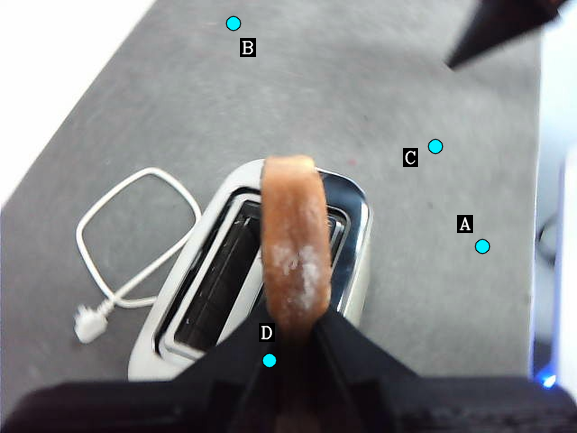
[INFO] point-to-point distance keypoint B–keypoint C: 487 mm
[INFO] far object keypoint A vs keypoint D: keypoint A
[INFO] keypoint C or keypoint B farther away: keypoint B
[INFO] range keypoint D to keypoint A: 488 mm
